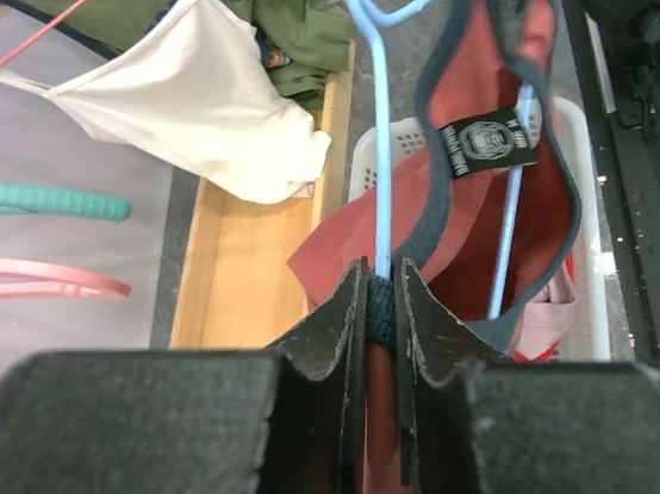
Please say whether the basket at pixel (586,339) appears left or right of the red garment at pixel (478,86) in the photo. Format: JSON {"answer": "right"}
Would a finger opening of 0.028 m be too small for the black label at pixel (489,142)? Format: JSON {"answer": true}
To get the red garment at pixel (478,86) onto the basket at pixel (586,339), is the required image direction down or up? Format: JSON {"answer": "down"}
Is the basket at pixel (586,339) supposed to come closer to the camera or go farther from the camera to get to the black label? Format: JSON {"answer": "closer"}
Tell me: right or left, which way does the black label have to move to be centred across the width of the photo? Format: JSON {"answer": "left"}
If someone dragged the basket at pixel (586,339) to the red garment at pixel (478,86), would that drag bring the object closer to the camera or farther from it? Format: JSON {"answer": "closer"}
Measured from the black label, is the basket at pixel (586,339) up or down in the camera frame? Format: JSON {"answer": "down"}
